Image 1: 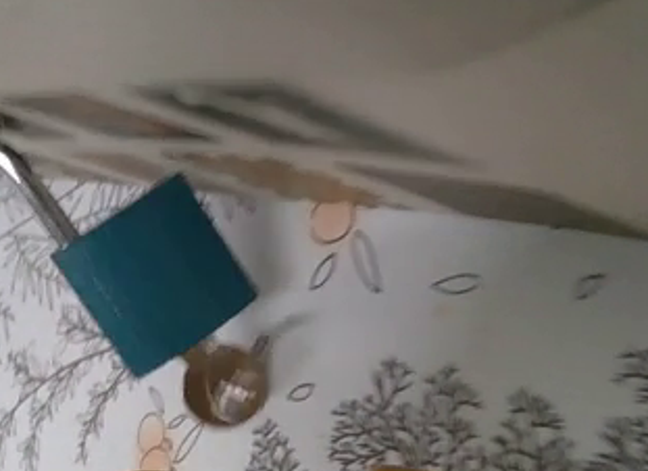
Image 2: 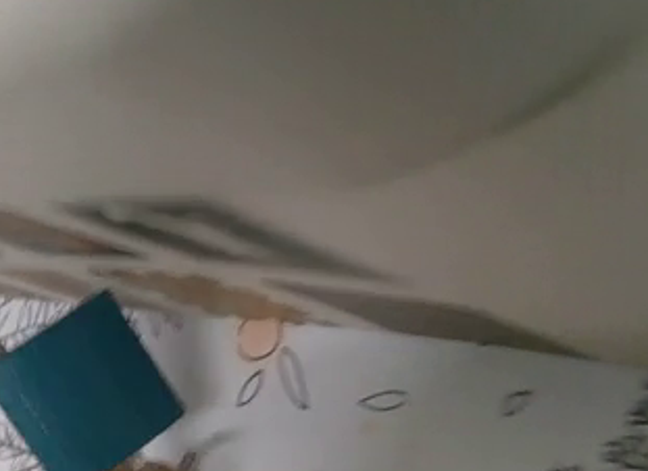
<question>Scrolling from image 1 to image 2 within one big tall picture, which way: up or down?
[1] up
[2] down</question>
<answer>1</answer>
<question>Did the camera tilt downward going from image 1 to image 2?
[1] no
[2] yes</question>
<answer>1</answer>
